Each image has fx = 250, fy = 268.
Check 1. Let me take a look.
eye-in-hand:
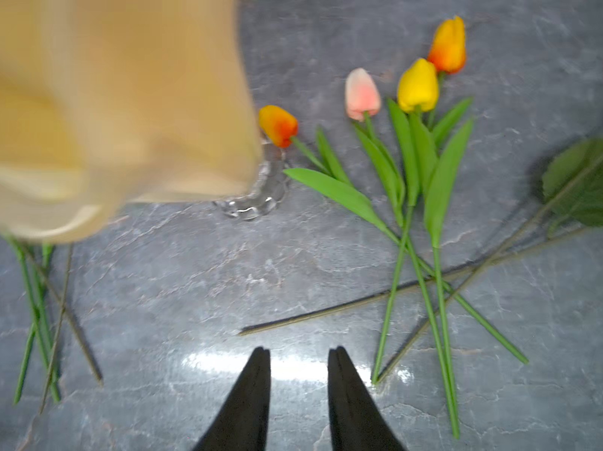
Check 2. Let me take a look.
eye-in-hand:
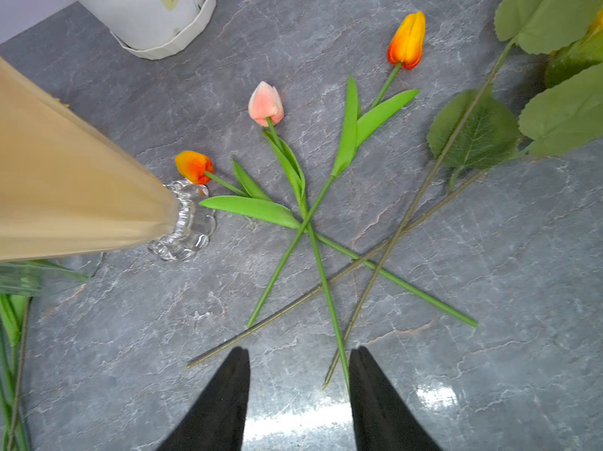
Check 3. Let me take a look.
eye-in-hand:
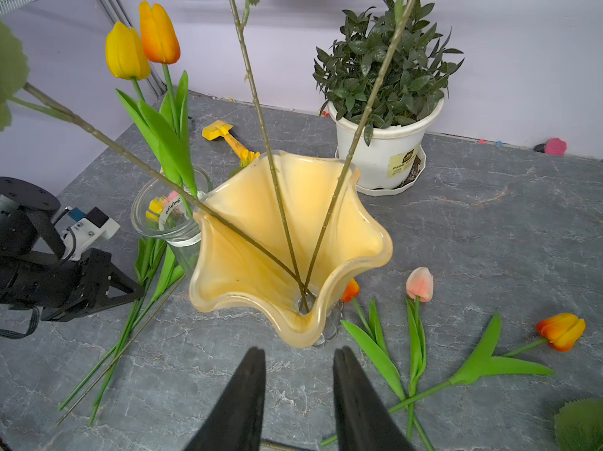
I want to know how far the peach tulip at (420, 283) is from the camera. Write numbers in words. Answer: three hundred forty-seven millimetres
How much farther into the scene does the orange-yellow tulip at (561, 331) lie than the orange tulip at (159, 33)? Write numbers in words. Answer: eighty-two millimetres
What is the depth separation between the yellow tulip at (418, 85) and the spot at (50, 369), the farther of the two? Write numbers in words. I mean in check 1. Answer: fifty-five millimetres
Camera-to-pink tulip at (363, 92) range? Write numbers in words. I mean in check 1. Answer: two hundred forty-five millimetres
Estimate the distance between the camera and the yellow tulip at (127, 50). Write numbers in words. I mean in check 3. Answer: two hundred twenty-six millimetres
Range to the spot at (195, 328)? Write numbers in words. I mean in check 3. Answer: three hundred eighty-two millimetres
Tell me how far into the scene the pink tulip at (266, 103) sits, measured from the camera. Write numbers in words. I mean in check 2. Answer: two hundred sixty-three millimetres
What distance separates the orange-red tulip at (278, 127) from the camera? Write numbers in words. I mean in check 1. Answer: two hundred fifty millimetres
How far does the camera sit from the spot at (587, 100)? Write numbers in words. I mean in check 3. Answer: four hundred one millimetres
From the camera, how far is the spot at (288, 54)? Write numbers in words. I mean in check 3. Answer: five hundred thirty-one millimetres
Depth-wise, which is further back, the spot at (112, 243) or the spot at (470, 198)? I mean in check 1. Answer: the spot at (112, 243)
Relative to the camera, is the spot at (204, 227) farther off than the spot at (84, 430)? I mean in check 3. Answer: no
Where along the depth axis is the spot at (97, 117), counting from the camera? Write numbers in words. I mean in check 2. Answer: three hundred fifty-three millimetres
